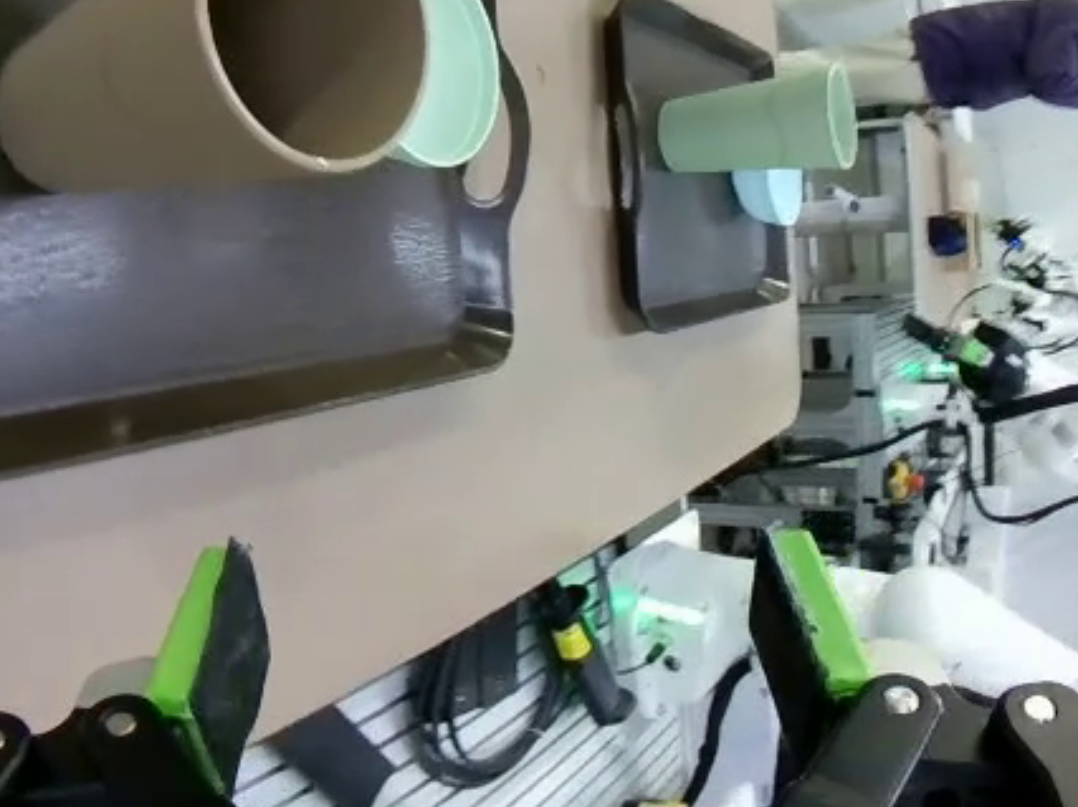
<question>Measuring sideways from the sage green cup near (x=790, y=120), which edge of the frame, left or right, could a ruler reach in the shortest distance?</question>
<answer>Right</answer>
<question>If you moved straight from the lens to each object at the same pace, which trip, to the sage green cup near (x=790, y=120) or the tan cup near (x=251, y=46), would be slower?</question>
<answer>The sage green cup</answer>
<question>Shove the tan cup near (x=251, y=46) away from the sage green cup near (x=790, y=120): does it go right or left in this picture?</question>
<answer>Left</answer>
